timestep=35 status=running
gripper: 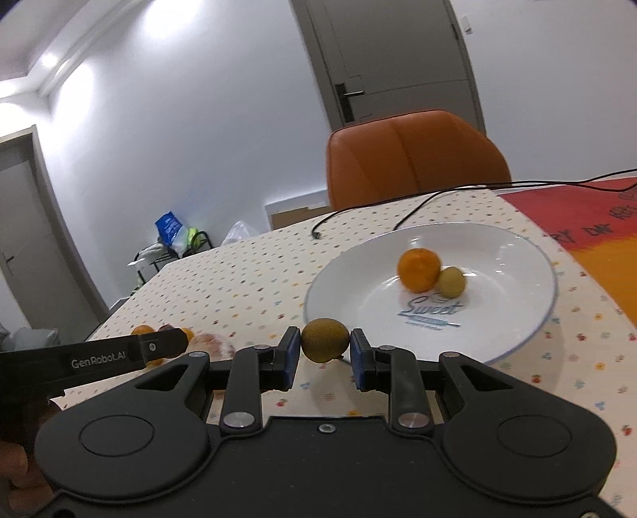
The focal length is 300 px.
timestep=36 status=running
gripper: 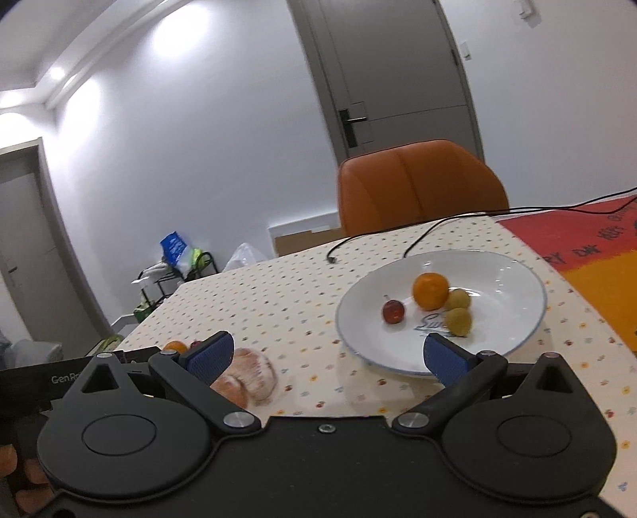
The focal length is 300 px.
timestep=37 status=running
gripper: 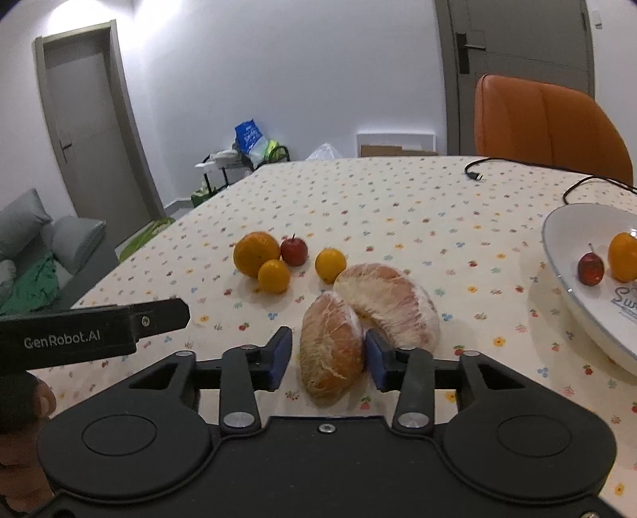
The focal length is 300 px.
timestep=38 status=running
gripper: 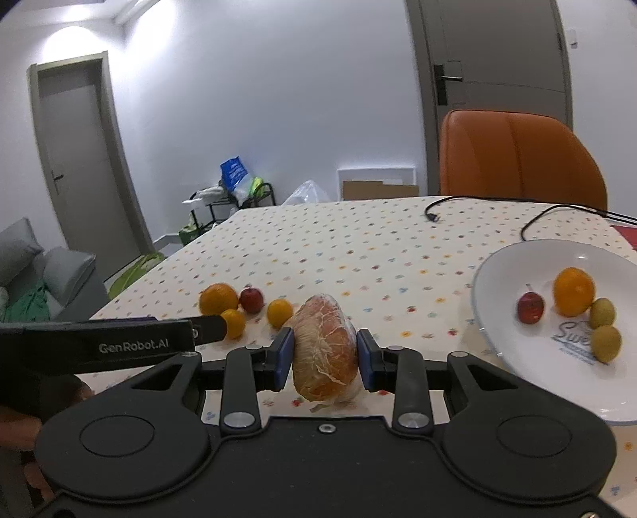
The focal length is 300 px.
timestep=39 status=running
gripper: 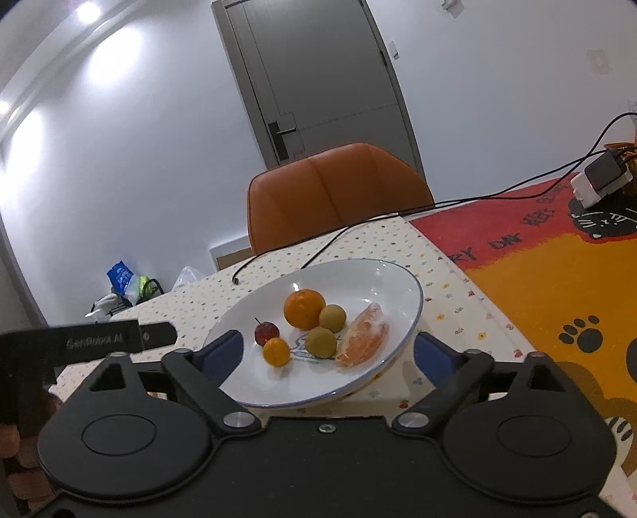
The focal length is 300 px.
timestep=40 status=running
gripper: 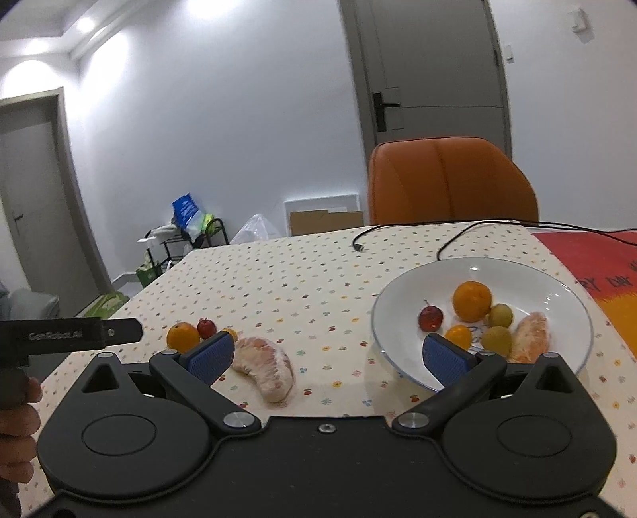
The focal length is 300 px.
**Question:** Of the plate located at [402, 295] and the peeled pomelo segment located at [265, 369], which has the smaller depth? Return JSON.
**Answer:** {"value": "peeled pomelo segment"}

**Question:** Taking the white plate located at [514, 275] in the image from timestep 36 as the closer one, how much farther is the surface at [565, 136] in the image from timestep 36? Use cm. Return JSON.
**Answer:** {"value_cm": 45.3}

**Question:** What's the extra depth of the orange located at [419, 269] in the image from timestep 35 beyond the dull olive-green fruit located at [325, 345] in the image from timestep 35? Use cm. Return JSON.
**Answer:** {"value_cm": 12.0}

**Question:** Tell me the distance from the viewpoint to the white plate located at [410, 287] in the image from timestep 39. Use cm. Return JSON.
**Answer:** {"value_cm": 25.1}

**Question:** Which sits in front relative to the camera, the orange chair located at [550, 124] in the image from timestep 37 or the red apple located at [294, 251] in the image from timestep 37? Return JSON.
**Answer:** {"value": "red apple"}

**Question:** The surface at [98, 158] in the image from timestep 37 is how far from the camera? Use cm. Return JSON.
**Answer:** {"value_cm": 186.5}

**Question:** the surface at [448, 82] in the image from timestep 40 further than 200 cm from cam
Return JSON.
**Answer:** {"value": false}

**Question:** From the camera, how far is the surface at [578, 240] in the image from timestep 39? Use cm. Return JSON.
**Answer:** {"value_cm": 27.5}

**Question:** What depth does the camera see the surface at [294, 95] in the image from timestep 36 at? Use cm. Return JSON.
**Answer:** {"value_cm": 154.2}

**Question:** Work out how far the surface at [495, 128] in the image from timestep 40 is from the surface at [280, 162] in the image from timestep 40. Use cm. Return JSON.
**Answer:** {"value_cm": 131.4}

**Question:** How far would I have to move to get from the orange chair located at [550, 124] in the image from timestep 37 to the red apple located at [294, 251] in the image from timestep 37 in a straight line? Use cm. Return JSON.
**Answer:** {"value_cm": 64.2}

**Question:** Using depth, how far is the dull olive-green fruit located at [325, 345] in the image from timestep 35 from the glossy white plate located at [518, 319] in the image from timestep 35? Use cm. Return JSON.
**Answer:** {"value_cm": 15.0}

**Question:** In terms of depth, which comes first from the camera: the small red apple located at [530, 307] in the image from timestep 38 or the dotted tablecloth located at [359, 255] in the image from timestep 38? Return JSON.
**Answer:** {"value": "small red apple"}

